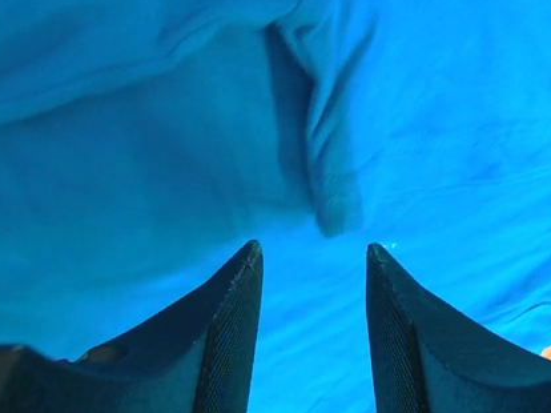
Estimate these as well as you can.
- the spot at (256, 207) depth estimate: 15.6 cm
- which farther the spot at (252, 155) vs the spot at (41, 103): the spot at (252, 155)
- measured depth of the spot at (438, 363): 7.0 cm
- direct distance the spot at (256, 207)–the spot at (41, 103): 6.5 cm
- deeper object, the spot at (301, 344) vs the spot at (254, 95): the spot at (301, 344)
